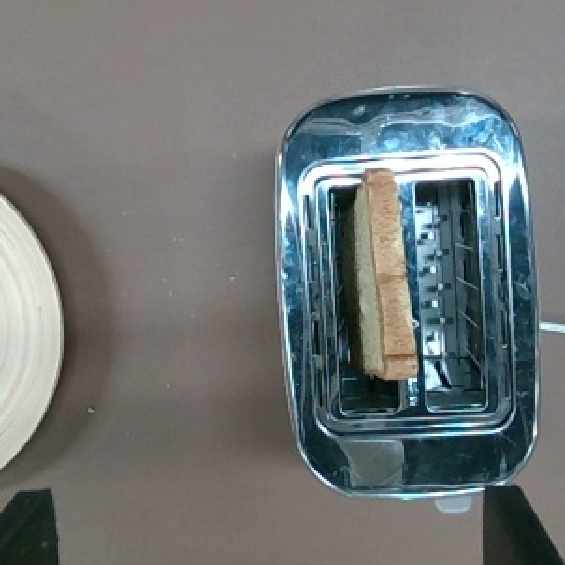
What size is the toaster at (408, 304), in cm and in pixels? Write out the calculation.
Physical size ≈ 24.6 cm
Opposite edges: (394, 88), (421, 495)
Size in pixels = √((421 - 394)² + (495 - 88)²) = 408 px
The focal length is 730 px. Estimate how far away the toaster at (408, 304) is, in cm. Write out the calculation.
Distance = focal length × physical size / size in pixels = 730 × 24.6 / 408 = 44.0 cm
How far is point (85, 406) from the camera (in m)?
0.637
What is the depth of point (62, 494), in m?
0.640
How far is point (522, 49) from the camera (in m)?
0.601
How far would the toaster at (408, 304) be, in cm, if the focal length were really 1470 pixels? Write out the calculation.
Distance = focal length × physical size / size in pixels = 1470 × 24.6 / 408 = 88.6 cm
